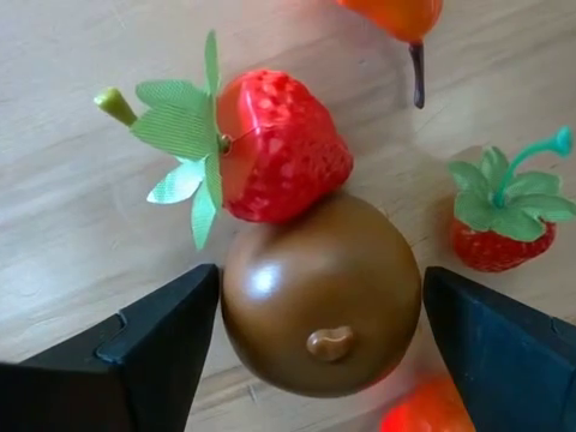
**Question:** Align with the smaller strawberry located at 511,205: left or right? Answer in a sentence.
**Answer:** Pretty sure it's right.

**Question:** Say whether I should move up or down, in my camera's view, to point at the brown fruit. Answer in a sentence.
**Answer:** The gripper should go up.

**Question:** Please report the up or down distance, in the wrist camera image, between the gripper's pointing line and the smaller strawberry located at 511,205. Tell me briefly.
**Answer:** Around 2.8 cm up, I think.

